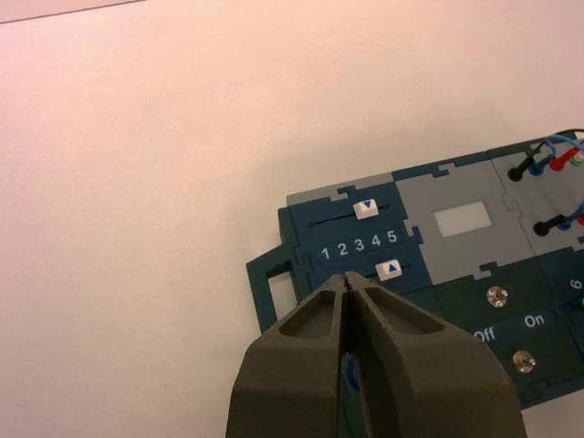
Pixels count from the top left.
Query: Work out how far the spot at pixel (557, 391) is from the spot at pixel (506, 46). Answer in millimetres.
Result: 445
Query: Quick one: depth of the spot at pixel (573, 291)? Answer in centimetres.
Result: 32.1
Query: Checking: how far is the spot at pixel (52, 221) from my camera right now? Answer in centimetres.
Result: 43.8
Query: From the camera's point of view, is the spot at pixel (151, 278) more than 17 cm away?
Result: yes
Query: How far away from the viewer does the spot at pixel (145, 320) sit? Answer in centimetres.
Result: 40.2
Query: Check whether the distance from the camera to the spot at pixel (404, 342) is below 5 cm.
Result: no
